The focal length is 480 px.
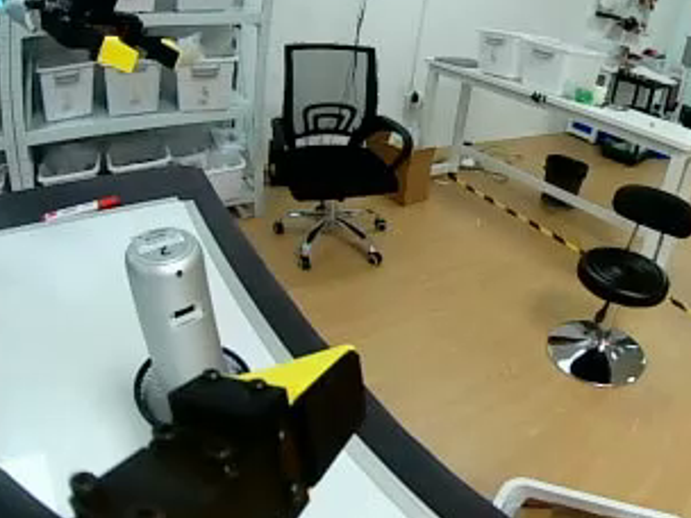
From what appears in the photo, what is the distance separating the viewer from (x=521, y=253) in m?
2.209

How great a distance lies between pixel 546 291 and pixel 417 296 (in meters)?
0.569

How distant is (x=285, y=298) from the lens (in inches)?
22.16

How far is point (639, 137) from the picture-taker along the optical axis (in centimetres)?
160.1

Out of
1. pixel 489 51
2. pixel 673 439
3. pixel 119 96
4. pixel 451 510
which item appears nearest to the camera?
pixel 451 510

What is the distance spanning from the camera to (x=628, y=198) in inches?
55.83

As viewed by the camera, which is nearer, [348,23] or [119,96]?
[119,96]

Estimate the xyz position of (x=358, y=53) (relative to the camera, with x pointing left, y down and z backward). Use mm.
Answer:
(-17, -916, -2044)

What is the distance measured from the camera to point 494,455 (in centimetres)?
124.6

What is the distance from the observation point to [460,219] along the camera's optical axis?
2.480 meters

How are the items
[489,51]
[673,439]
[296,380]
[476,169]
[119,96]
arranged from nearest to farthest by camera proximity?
[296,380] < [673,439] < [119,96] < [489,51] < [476,169]

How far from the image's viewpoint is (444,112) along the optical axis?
312.2 cm

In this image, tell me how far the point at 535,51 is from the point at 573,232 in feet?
3.388

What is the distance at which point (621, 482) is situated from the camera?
109.1 cm

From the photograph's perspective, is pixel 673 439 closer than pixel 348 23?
Yes

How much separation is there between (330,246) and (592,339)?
46.91 inches

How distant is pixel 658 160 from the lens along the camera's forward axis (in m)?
3.633

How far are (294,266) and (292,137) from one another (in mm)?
534

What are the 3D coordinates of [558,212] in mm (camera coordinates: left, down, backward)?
(-1249, -266, -2619)

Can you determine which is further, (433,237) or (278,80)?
(278,80)

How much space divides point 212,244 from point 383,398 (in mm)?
961

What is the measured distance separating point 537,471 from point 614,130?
1.382 metres

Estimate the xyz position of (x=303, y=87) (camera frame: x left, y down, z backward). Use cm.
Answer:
(21.0, -71.3, -197.6)
